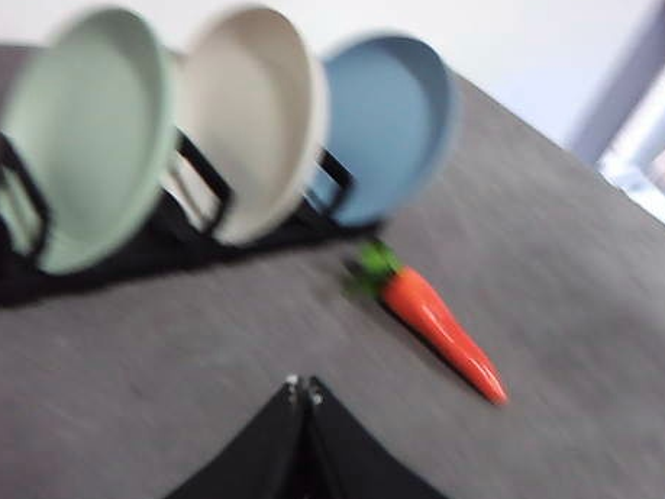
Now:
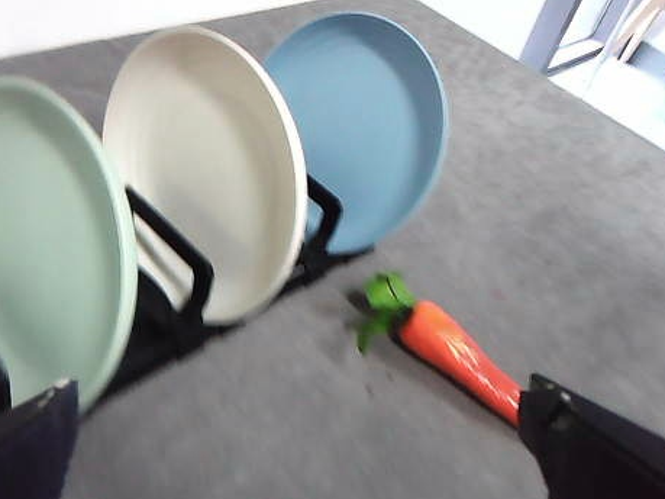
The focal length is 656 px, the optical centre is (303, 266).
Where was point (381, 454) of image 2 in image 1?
[345, 373]
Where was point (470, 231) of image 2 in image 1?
[467, 243]
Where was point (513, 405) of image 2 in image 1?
[474, 365]
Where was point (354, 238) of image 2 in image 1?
[358, 212]
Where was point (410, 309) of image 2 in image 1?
[395, 273]
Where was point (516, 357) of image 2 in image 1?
[486, 337]
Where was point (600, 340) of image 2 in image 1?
[568, 345]
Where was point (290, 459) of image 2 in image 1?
[265, 357]
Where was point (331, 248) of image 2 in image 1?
[336, 216]
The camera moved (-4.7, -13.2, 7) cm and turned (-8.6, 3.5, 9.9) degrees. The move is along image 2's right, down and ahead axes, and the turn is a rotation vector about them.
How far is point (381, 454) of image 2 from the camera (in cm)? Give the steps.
In image 1: (345, 373)
Lens distortion: small
Corrected for the turn = (345, 373) rotated by (8.6, -3.5, -9.9) degrees = (314, 269)
Shift in y = 269 - 454 = -185 px
Pixels from centre = 269 - 266 = 3 px
Depth = (focal length * move down - pixels from centre * move ahead) / shift = (656 * (-13.2) - 3 * 7) / (-185) = (-8659.2 - 21) / (-185) = -8680.2 / (-185) = 46.9 cm
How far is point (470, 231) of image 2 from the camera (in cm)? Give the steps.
In image 1: (467, 243)
Lens distortion: small
Corrected for the turn = (467, 243) rotated by (8.6, -3.5, -9.9) degrees = (413, 120)
Shift in y = 120 - 231 = -111 px
Pixels from centre = 120 - 266 = -146 px
Depth = (focal length * move down - pixels from centre * move ahead) / shift = (656 * (-13.2) - (-146) * 7) / (-111) = (-8659.2 - (-1022)) / (-111) = -7637.2 / (-111) = 68.8 cm
